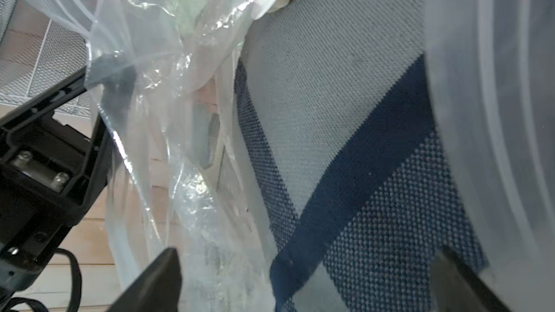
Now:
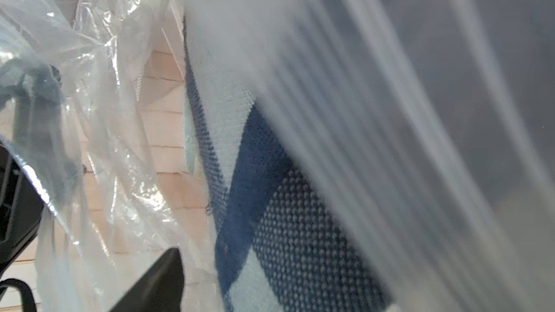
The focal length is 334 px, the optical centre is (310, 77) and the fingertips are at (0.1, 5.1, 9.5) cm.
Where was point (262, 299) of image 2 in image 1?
[329, 303]
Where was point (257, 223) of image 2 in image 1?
[329, 244]
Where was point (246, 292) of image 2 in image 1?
[312, 297]
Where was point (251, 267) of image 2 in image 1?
[319, 278]
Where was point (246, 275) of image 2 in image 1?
[313, 284]
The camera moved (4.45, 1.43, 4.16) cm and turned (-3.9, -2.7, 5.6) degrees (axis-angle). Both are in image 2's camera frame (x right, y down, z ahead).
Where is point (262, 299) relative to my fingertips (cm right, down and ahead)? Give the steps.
Same point in image 1: (329, 303)
Lens distortion: small
With the camera's turn undone = (329, 303) rotated by (3.9, 2.7, -5.6) degrees = (364, 269)
Disparity in x = 364 − 262 = 102 px
Pixels from centre = 364 − 310 = 54 px
Depth = (focal length × move right − pixels from centre × move ahead) / disparity = (334 × 4.45 − 54 × 4.16) / 102 = (1486.3 − 224.64) / 102 = 1261.66 / 102 = 12.4 cm
Right of the camera ≈ -1.8 cm
Down from the camera ≈ 7.7 cm
From the fingertips = (right, down, depth) − fingertips = (-1.8, 7.7, 12.4) − (0.1, 5.1, 9.5) = (-1.9, 2.6, 2.9) cm
Is that point where the fingertips would close? no
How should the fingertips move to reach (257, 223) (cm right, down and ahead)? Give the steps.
Same point in image 1: (329, 244)
Lens distortion: small
With the camera's turn undone = (329, 244) rotated by (3.9, 2.7, -5.6) degrees = (359, 214)
Disparity in x = 359 − 257 = 102 px
Pixels from centre = 359 − 310 = 49 px
Depth = (focal length × move right − pixels from centre × move ahead) / disparity = (334 × 4.45 − 49 × 4.16) / 102 = (1486.3 − 203.84) / 102 = 1282.46 / 102 = 12.6 cm
Right of the camera ≈ -2.0 cm
Down from the camera ≈ 5.1 cm
From the fingertips = (right, down, depth) − fingertips = (-2.0, 5.1, 12.6) − (0.1, 5.1, 9.5) = (-2.1, 0.0, 3.1) cm
Is that point where the fingertips would close? no
